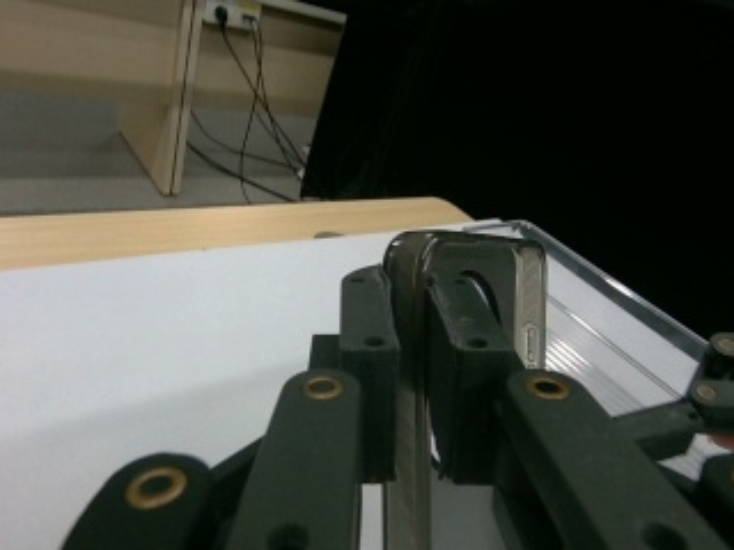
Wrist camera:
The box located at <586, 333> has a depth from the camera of 405mm.
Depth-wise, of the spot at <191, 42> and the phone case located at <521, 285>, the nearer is the phone case located at <521, 285>.
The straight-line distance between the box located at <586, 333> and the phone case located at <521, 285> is 298mm.
